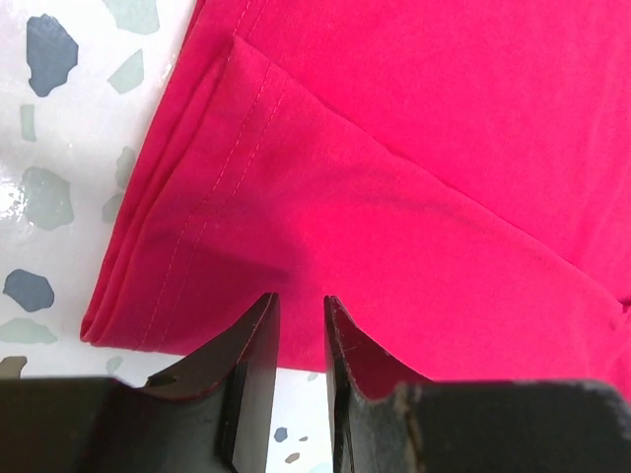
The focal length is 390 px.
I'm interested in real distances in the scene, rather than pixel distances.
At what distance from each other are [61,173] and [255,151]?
0.062 meters

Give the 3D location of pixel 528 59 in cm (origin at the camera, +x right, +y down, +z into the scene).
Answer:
(10.5, -9.1, 19.2)

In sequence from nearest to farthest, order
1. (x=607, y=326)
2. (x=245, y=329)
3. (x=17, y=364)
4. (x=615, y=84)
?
(x=245, y=329) → (x=17, y=364) → (x=615, y=84) → (x=607, y=326)

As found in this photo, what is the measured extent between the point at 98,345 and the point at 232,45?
4.46 inches

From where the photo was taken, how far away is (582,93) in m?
0.217

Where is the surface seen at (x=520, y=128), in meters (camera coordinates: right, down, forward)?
(0.107, -0.060, 0.205)

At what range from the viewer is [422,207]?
0.625 feet

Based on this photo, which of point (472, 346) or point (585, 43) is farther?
point (472, 346)

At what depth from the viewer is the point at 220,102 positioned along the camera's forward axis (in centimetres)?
12.9

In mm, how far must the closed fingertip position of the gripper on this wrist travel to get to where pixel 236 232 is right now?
37

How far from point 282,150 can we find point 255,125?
0.013 meters

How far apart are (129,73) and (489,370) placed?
27.5 centimetres

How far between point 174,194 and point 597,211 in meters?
0.272

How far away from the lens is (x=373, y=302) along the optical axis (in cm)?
19.7

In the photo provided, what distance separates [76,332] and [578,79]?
27.2 centimetres

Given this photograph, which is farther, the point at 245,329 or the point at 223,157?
the point at 223,157

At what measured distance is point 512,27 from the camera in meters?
0.180

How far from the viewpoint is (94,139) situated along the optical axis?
119mm

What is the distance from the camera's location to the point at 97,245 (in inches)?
5.09

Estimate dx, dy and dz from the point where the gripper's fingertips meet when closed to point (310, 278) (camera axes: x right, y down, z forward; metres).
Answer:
(0.003, -0.007, 0.026)

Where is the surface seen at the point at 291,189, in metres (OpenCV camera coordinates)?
(-0.012, -0.020, 0.153)

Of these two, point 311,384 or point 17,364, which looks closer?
point 17,364

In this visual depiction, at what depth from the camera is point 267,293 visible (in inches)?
5.98

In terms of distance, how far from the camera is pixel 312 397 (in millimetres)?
197

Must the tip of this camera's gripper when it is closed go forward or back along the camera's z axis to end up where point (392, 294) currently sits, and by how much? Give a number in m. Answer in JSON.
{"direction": "forward", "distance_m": 0.053}

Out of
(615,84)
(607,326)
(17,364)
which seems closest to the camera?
(17,364)

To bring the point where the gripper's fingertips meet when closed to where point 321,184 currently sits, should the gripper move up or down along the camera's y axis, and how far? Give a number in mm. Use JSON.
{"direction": "up", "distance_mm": 47}
